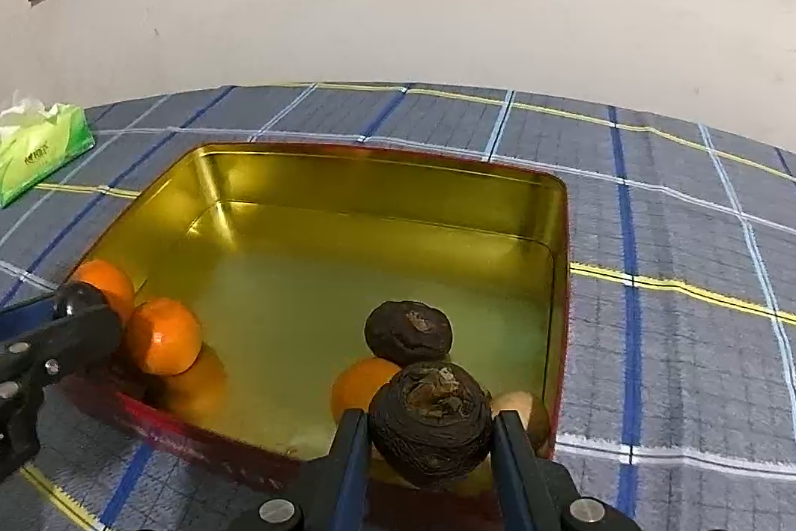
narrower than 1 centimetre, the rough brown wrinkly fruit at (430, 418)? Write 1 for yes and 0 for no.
0
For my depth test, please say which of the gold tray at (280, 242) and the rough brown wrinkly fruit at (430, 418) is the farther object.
The gold tray.
